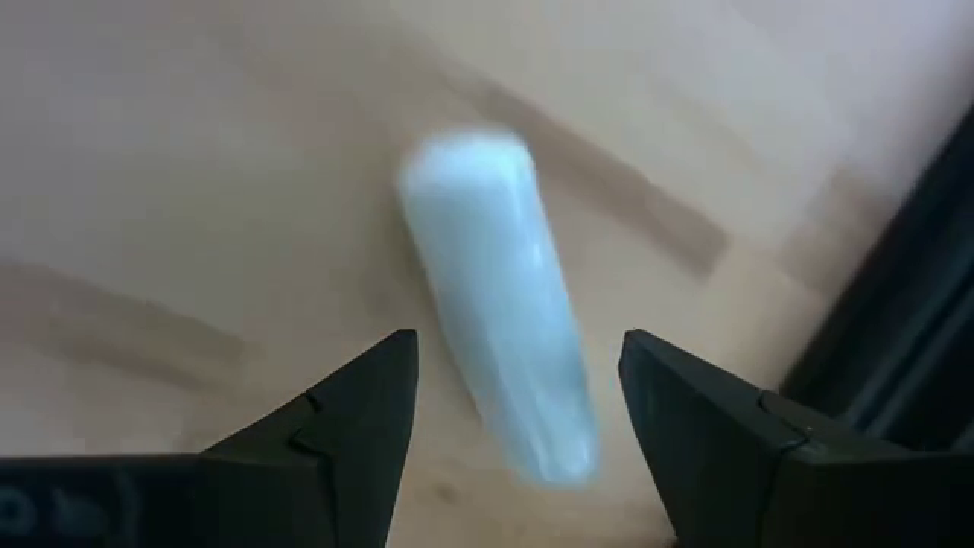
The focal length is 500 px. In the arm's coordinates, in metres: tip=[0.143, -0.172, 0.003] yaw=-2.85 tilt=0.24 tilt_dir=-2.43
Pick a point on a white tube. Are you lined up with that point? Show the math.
White tube: at (495, 305)
Going straight down, the gripper lands at: (526, 349)
Error right in the image ≈ -0.007 m
Error up in the image ≈ 0.011 m
Image right, in the arm's axes = (cos(yaw), sin(yaw)) = (cos(-2.85), sin(-2.85)) = (-0.958, -0.287)
Image up, in the arm's axes = (-sin(yaw), cos(yaw)) = (0.287, -0.958)
Move = error right × image right + error up × image up = -0.007 × (-0.958, -0.287) + 0.011 × (0.287, -0.958) = (0.010, -0.009) m
Target = tip + move = (0.143, -0.172) + (0.010, -0.009) = (0.153, -0.181) m
Distance to move = √(0.010² + (-0.009)²) = 0.013 m
Lined up (within 0.02 m)? 0.013 < 0.02, so yes
